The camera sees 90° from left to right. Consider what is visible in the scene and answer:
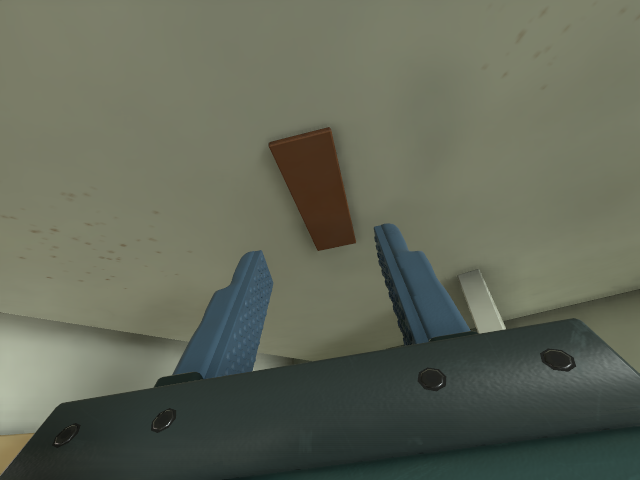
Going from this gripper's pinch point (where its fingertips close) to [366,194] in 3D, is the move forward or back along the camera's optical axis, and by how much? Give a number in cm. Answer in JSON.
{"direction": "forward", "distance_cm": 4.0}

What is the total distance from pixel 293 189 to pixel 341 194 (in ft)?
0.09

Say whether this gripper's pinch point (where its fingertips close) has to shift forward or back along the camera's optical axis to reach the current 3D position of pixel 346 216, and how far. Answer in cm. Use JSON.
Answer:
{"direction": "forward", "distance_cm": 5.2}

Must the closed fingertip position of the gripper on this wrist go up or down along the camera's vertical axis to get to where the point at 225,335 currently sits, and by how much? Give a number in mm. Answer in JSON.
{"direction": "down", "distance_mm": 22}

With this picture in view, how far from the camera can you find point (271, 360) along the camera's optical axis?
0.67 metres

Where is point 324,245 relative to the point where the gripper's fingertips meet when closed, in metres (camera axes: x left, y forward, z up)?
(-0.003, 0.082, 0.004)

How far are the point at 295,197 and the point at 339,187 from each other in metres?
0.03

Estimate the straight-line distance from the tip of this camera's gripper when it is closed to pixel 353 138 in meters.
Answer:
0.06

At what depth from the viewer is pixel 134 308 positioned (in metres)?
0.30

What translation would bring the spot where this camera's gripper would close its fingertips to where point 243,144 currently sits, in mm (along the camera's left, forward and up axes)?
(36, -4, 52)

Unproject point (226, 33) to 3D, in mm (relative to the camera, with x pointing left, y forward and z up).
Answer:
(31, 107, 69)

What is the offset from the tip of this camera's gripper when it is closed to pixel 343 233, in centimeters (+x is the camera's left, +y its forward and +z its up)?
(-1.6, 7.0, 1.2)

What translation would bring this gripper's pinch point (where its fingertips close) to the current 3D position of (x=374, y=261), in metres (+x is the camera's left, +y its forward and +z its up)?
(-0.047, 0.123, -0.011)

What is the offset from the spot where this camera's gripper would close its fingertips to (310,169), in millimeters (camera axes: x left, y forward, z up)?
(5, 11, 44)

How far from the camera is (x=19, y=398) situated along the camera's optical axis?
32.4 cm

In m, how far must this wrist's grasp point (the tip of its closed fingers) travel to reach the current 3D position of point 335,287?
0.17

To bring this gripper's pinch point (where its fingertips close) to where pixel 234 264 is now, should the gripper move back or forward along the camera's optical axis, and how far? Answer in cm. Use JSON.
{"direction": "forward", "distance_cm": 9.6}

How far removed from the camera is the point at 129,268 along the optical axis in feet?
0.77

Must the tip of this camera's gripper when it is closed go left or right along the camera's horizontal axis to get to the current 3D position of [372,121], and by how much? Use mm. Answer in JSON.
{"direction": "right", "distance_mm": 23}

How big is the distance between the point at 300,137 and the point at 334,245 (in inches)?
4.16
